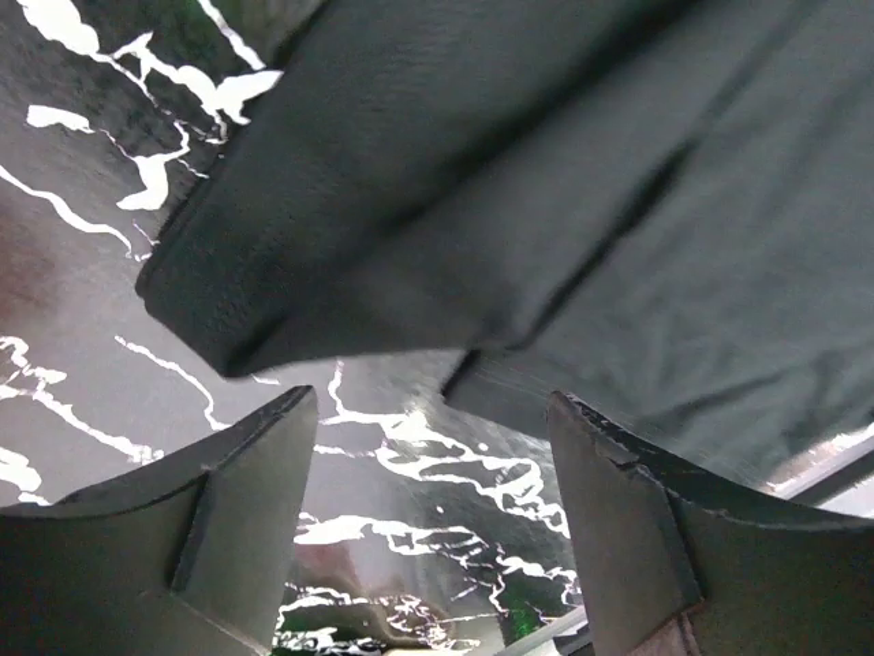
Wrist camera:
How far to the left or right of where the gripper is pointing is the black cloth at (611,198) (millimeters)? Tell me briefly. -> Estimate: 44 mm to the right.
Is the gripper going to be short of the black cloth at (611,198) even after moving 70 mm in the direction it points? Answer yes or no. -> no
